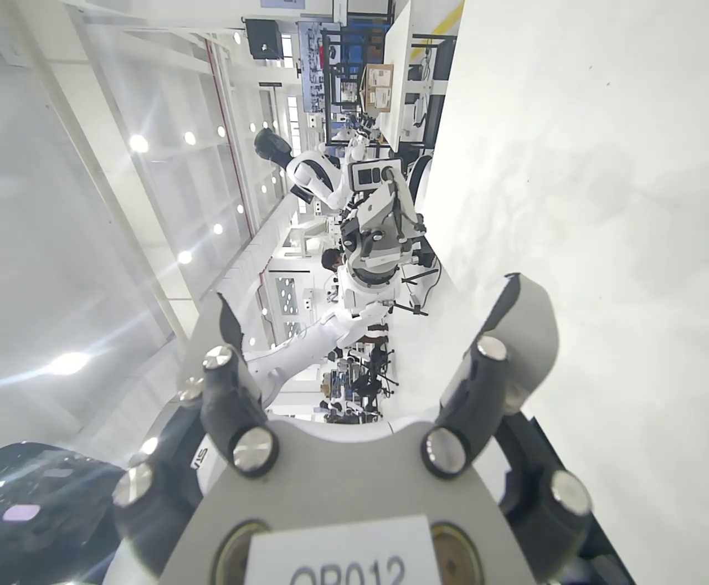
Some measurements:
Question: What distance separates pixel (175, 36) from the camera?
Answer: 151.1 in

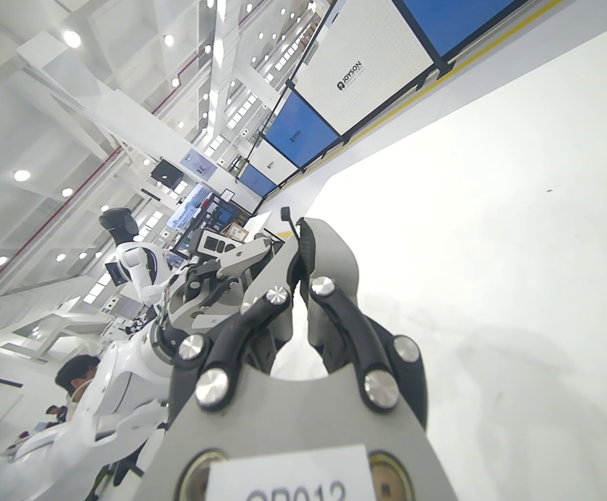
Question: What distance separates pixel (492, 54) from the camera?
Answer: 53.3 in

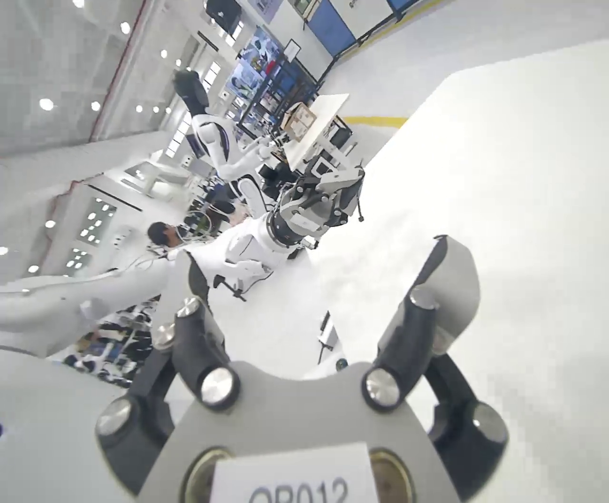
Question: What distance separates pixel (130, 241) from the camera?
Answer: 179.0 in

